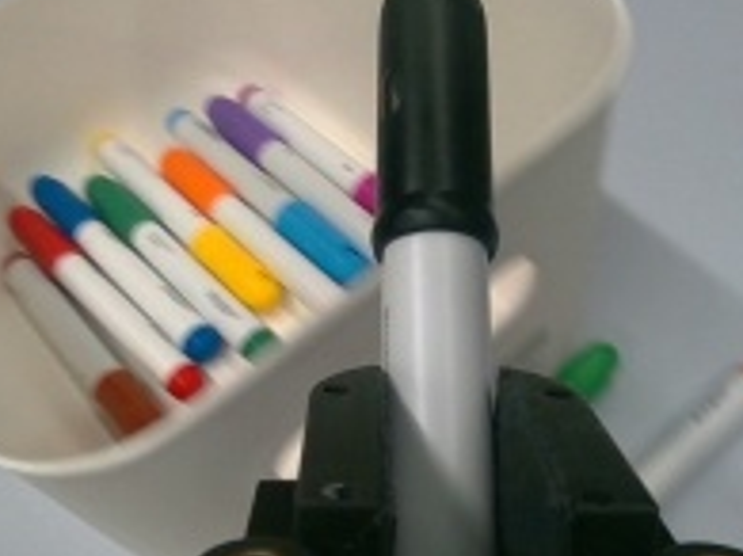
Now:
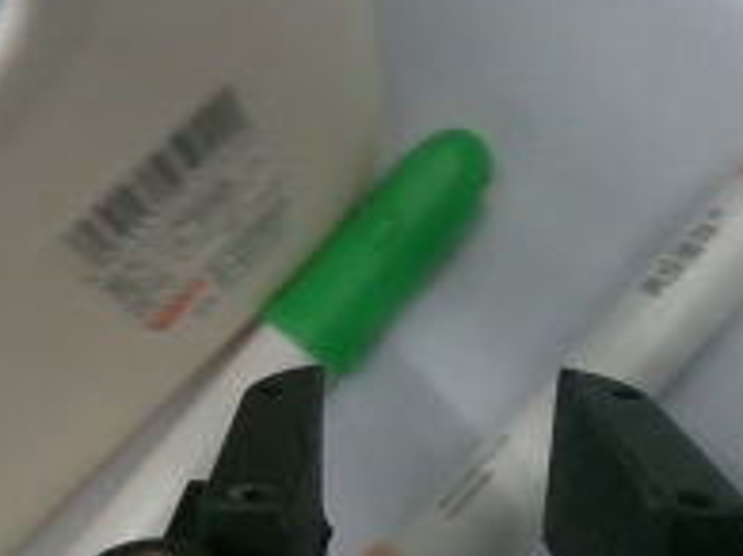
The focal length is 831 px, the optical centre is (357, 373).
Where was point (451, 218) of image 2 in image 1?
[599, 382]
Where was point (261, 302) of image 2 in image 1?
hidden
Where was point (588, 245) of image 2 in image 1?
[663, 400]
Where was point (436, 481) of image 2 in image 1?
hidden
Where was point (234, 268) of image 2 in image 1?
hidden
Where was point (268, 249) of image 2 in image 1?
hidden
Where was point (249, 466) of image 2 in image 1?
on the gripper
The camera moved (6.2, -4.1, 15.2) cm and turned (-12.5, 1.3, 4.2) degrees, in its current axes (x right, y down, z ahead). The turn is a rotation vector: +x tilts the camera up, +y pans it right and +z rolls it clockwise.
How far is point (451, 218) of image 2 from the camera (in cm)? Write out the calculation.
Same point in image 1: (599, 382)
Lens distortion: small
Without the rotation = (599, 382) rotated by (12.5, -1.3, -4.2) degrees = (577, 181)
Parallax in x = 577 - 451 = 126 px
Pixels from centre = 577 - 357 = 220 px
Depth = (focal length · move right - pixels from centre · move ahead) / parallax = (831 · 6.2 - 220 · 15.2) / 126 = (5152.2 - 3344) / 126 = 1808.2 / 126 = 14.4 cm
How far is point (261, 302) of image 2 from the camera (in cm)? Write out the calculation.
Same point in image 1: hidden, so can't triangulate
Estimated depth ≈ 13.2 cm
